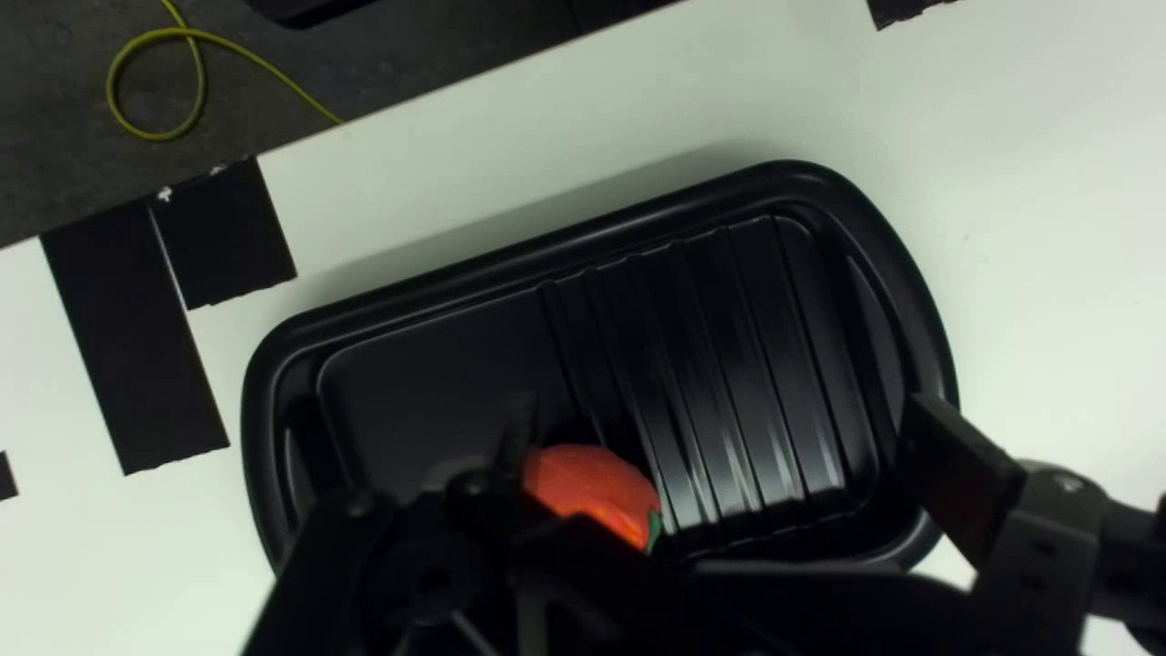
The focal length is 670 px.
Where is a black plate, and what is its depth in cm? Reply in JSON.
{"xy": [714, 329], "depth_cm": 25.1}
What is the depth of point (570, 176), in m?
0.256
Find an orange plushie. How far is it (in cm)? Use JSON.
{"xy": [577, 476], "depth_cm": 23.4}
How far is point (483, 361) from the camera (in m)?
0.262
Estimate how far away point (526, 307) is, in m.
0.258
